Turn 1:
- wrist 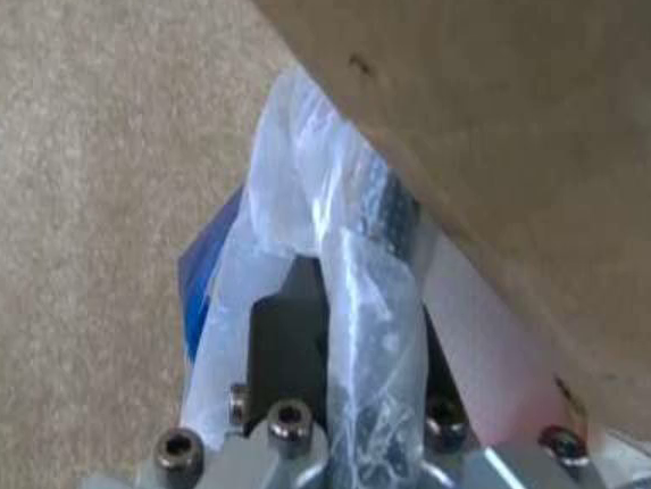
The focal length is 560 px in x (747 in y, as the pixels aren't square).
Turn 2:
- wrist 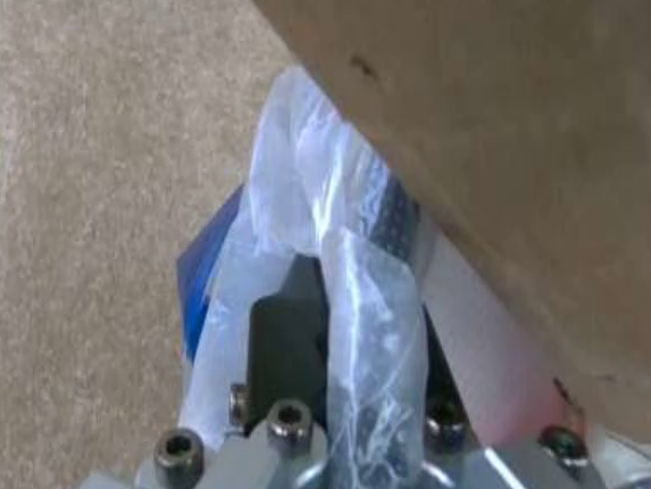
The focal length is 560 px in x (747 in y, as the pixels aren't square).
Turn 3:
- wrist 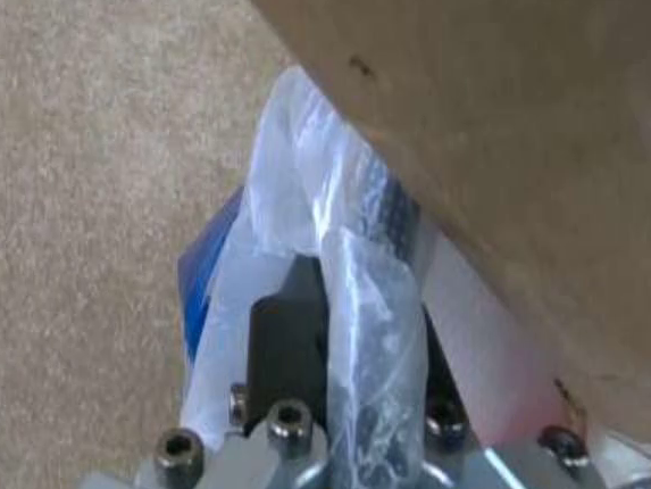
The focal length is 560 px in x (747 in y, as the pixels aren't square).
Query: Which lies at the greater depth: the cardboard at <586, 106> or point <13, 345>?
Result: Point <13, 345>.
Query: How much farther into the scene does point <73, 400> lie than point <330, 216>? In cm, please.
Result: Around 25.1 cm.
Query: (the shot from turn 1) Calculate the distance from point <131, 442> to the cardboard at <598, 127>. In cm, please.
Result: Around 39.2 cm.
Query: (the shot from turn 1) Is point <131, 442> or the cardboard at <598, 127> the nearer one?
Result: The cardboard at <598, 127>.
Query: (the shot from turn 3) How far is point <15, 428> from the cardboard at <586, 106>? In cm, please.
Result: Around 38.7 cm.
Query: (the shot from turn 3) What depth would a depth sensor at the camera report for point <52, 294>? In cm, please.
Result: Around 39.4 cm.
